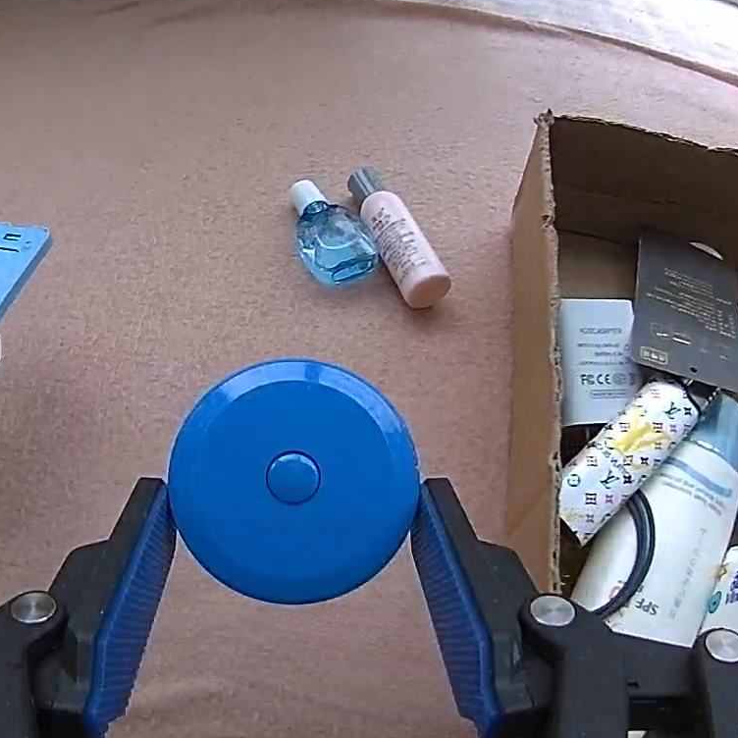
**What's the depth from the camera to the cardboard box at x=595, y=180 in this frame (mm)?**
235 millimetres

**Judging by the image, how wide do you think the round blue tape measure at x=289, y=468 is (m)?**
0.046 metres

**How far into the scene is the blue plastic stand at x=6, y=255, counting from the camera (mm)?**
191 millimetres

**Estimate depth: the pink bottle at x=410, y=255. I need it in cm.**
23.6 centimetres

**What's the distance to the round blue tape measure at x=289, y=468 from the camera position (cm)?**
10.7 centimetres

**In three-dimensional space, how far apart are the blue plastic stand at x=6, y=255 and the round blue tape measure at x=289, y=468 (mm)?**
139 millimetres

